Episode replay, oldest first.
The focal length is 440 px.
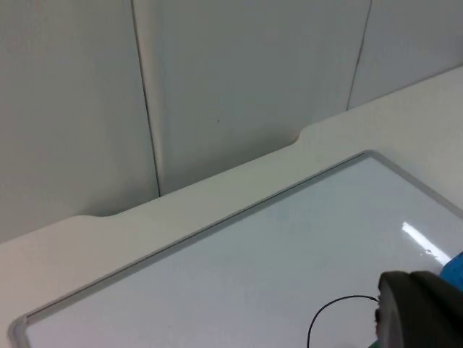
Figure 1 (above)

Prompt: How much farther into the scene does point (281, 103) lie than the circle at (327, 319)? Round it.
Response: About 9 in.

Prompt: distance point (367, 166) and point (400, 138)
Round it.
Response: It comes to 5 in.

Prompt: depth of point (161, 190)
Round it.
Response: Around 27 in.

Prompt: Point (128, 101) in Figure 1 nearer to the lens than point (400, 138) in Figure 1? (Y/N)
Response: Y

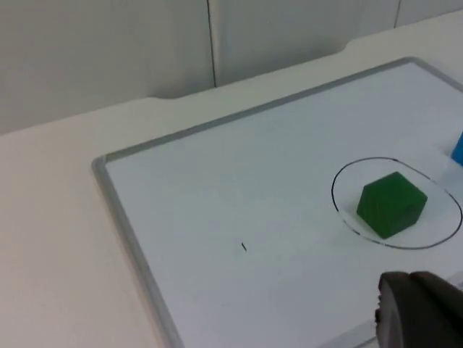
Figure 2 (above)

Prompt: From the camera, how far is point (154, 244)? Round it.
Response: Around 20 in.

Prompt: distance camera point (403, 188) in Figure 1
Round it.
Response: It's roughly 27 in from the lens.

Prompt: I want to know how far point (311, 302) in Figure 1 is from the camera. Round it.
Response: 21 in or so.

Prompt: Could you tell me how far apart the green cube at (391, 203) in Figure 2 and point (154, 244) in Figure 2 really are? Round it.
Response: approx 11 in

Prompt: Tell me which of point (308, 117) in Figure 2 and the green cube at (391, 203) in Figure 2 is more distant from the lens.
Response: Looks like point (308, 117) in Figure 2.

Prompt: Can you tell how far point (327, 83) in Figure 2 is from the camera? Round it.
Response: Depth: 30 in.

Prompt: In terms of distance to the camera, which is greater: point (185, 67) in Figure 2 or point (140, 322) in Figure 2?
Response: Point (185, 67) in Figure 2, by depth.

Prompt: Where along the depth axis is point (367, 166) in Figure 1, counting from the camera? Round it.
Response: The depth is 28 in.

